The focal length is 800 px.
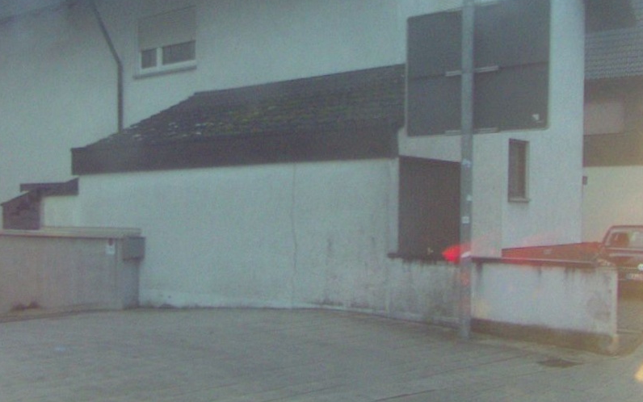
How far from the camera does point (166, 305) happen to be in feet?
44.0

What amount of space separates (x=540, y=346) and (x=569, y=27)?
44.8ft

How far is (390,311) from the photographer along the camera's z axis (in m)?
11.3

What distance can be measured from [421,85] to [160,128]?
18.3ft

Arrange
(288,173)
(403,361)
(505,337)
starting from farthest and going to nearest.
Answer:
(288,173)
(505,337)
(403,361)

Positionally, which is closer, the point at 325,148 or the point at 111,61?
the point at 325,148

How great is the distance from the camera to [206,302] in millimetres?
12998

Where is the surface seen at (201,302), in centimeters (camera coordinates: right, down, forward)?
(-196, 160, 1308)

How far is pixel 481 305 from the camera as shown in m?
10.7

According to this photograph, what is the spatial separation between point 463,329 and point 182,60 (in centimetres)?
1000

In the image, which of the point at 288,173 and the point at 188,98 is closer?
the point at 288,173

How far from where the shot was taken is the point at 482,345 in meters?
9.52

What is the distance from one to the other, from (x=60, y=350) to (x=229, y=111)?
7765mm

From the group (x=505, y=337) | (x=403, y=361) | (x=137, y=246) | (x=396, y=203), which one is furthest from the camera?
(x=137, y=246)

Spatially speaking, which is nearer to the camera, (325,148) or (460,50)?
(460,50)

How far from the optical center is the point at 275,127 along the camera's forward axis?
12169mm

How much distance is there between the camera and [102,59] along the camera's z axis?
19183 millimetres

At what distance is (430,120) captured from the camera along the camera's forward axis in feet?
35.4

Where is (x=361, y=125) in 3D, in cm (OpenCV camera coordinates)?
(51, -101, 1157)

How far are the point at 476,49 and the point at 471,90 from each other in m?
0.49

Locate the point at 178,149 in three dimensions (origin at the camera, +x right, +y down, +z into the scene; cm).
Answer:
(-236, -83, 1324)

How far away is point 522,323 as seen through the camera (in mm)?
10486

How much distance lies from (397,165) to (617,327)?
3619mm
